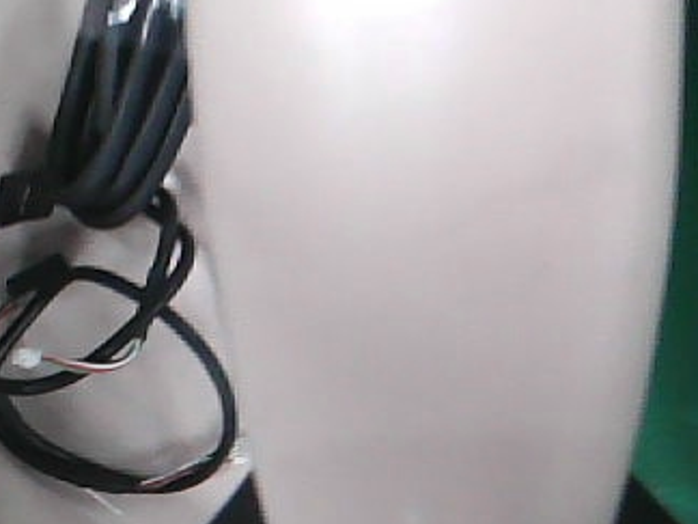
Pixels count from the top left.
1. What depth does the camera see the point at (554, 203) at in centimetres? Format: JSON
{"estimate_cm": 7.7}
2. Quick one: the point at (63, 238) nearer the lens than the point at (395, 302)? Format: JSON
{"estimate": false}
3. Distance of the point at (498, 33) from the lens in centimetres? Format: JSON
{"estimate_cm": 7.3}
4. farther from camera: the point at (26, 469) or the point at (552, 52)? Format: JSON
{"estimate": "point at (26, 469)"}
5. Is the gap between the camera and the point at (285, 313) smaller than 4 cm? Format: JSON
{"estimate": false}
6. From the point at (554, 203), how far is the point at (285, 313) in centimetres? Format: JSON
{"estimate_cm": 2.2}
7. Work out how far the point at (552, 52) is from the point at (395, 302). Report lengths in centimetres. Format: JSON
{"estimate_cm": 2.1}
